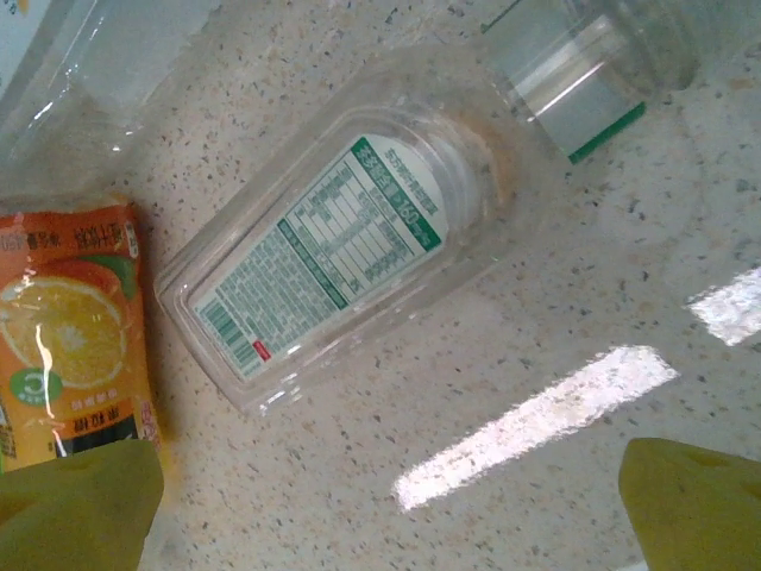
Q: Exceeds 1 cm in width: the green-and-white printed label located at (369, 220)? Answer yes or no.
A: yes
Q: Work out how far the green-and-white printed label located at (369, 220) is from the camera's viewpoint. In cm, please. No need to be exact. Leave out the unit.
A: 11
